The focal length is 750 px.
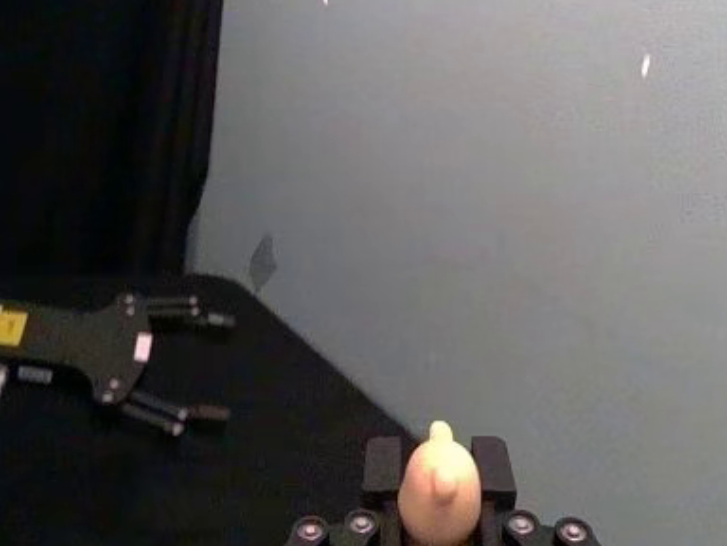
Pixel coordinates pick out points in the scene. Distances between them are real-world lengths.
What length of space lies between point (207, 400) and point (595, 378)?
347 millimetres

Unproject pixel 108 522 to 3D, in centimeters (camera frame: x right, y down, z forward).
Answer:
(-17.2, 16.8, 52.3)

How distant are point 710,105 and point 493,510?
0.386 metres

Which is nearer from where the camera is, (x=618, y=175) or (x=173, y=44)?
(x=618, y=175)

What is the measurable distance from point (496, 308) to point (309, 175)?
324 millimetres

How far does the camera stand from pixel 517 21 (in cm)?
57.5

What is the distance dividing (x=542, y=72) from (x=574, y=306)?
0.586ft

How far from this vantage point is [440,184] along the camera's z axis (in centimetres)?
66.1

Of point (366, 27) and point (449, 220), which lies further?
point (366, 27)

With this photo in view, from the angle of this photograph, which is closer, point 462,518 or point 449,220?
point 462,518

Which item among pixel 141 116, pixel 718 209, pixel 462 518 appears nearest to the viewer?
pixel 462 518

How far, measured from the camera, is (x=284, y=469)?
609 mm

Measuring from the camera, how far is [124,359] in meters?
0.450

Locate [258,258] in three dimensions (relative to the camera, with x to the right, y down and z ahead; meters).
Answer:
(-0.132, -0.019, 0.954)

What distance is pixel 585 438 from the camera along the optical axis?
53.7 centimetres

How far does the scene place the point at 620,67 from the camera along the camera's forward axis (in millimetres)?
499

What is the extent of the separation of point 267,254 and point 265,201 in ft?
0.218

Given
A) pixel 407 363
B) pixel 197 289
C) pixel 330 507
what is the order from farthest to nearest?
1. pixel 197 289
2. pixel 407 363
3. pixel 330 507

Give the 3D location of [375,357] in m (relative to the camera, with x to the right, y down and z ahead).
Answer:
(0.013, 0.083, 0.749)

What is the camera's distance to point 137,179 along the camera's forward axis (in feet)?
3.491

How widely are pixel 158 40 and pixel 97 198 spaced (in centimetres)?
23.5

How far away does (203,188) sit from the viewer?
1.091 m

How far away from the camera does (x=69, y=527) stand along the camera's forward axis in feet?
1.675
